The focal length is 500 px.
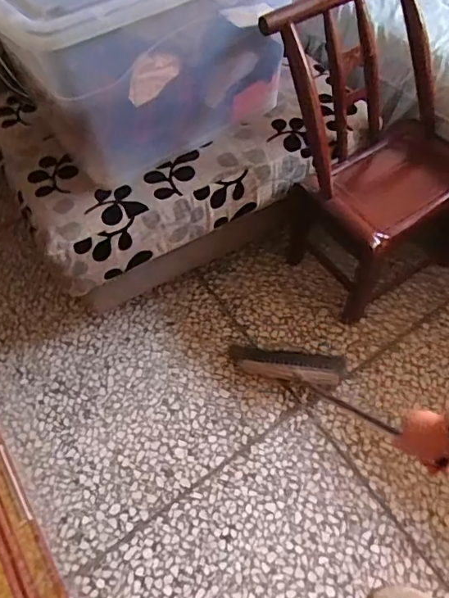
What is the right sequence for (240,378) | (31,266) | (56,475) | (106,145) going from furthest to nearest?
1. (31,266)
2. (240,378)
3. (56,475)
4. (106,145)

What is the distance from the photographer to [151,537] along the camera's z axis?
3.692 feet

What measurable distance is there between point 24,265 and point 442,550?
1.35 m

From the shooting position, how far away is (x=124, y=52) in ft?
3.02

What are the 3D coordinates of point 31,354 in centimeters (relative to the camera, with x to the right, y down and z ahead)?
(-52.4, 14.8, 135.6)

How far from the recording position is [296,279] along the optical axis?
56.98 inches

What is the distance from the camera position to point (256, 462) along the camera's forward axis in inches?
47.14

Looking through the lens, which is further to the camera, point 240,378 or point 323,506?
point 240,378

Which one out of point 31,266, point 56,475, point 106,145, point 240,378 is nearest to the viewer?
point 106,145

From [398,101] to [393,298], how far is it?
0.53 m

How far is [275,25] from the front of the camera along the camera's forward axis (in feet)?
3.21

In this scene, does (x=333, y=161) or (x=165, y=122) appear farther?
(x=333, y=161)

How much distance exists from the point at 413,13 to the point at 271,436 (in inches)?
40.73

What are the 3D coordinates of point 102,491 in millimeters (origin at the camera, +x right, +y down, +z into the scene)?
(-281, 442, 1171)

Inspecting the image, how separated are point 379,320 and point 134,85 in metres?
0.88

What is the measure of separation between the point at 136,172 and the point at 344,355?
710mm

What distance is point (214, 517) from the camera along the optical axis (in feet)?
3.74

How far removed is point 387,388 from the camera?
49.62 inches

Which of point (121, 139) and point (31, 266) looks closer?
point (121, 139)

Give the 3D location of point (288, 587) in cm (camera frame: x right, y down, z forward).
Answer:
(13.4, 59.9, 106.6)

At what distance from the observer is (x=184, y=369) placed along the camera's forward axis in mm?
1323

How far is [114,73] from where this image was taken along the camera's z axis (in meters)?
0.94

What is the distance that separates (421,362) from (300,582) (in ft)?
1.95
